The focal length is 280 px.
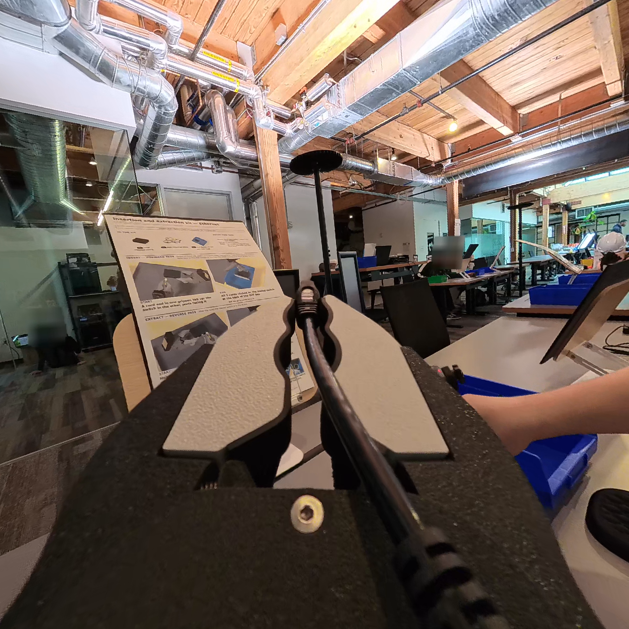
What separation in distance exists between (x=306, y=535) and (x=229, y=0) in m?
3.694

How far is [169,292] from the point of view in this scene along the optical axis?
48.2 centimetres

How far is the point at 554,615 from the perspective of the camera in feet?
0.131

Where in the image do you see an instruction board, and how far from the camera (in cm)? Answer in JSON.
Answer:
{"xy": [200, 286], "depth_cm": 52.0}

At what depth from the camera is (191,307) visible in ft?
1.612

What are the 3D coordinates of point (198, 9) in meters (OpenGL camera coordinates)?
(-1.021, 2.662, -2.476)

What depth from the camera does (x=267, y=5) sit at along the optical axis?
8.265 feet

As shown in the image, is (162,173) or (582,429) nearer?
(582,429)

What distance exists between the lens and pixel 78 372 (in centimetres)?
413.5

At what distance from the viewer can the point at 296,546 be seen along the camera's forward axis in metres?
0.045

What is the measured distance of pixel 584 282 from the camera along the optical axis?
199.4 centimetres

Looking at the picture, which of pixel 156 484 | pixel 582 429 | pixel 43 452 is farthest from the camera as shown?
pixel 43 452

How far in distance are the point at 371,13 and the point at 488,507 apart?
3015 millimetres

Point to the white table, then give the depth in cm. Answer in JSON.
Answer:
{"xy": [512, 348], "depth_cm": 122.4}

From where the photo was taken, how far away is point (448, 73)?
129.55 inches

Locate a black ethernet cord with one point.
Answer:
(332, 377)

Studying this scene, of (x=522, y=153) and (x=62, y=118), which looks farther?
(x=522, y=153)

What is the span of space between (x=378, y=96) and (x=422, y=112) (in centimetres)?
261.1

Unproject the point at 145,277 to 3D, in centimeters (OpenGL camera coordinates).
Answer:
(-28.7, 6.1, -47.3)

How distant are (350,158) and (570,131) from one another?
351.4cm
